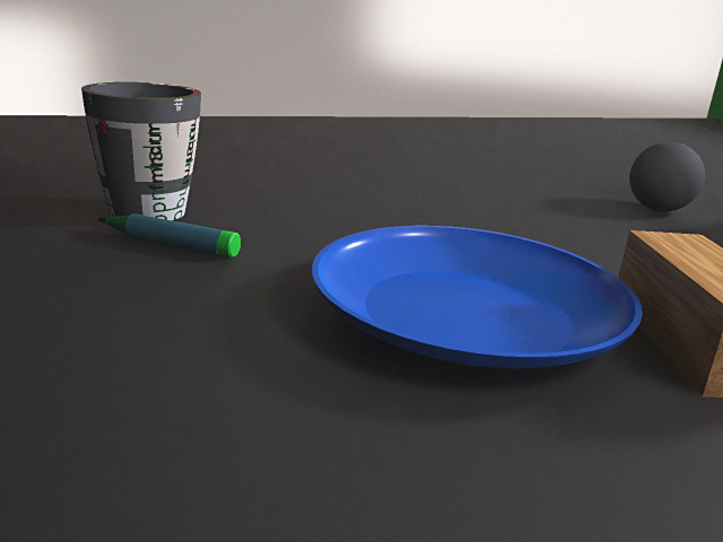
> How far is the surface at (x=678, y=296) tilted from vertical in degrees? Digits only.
0
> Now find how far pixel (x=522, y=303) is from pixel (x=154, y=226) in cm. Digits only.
21
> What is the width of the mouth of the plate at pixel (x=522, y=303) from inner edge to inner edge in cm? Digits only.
15
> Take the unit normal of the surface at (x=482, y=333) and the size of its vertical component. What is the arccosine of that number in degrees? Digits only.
0
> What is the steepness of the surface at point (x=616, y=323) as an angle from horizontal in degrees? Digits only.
37
